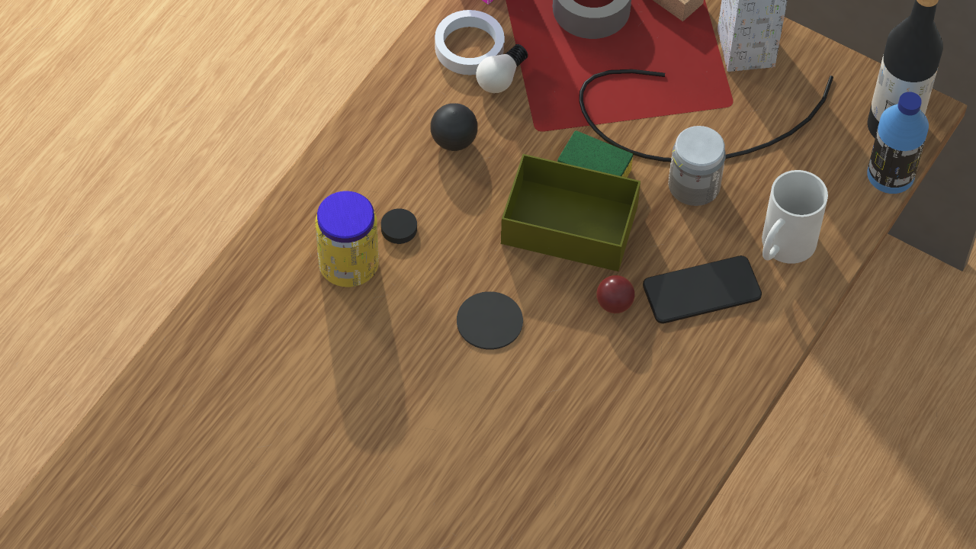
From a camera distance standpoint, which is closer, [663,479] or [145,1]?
[663,479]

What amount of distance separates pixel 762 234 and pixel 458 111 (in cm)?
45.3

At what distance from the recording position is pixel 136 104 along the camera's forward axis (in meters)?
4.472

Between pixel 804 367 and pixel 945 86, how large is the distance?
55.8cm

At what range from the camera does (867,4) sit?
390.8 centimetres

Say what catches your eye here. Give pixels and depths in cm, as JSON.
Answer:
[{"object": "coaster", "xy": [489, 320], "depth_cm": 327.1}, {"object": "ball", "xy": [615, 294], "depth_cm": 324.5}]

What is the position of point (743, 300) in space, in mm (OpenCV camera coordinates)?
(345, 34, 3289)

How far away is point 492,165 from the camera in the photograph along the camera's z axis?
341.3 cm

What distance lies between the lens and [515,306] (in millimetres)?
3284

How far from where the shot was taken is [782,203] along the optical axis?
10.937 feet

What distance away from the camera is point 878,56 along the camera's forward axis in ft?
13.082

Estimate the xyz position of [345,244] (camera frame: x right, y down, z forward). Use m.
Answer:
(-0.188, -0.040, 3.212)

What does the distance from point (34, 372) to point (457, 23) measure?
1.102 meters

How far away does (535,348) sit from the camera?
3253mm

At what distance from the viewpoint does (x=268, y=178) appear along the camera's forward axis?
4386 mm

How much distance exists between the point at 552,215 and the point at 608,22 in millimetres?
329

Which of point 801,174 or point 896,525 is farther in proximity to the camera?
point 896,525
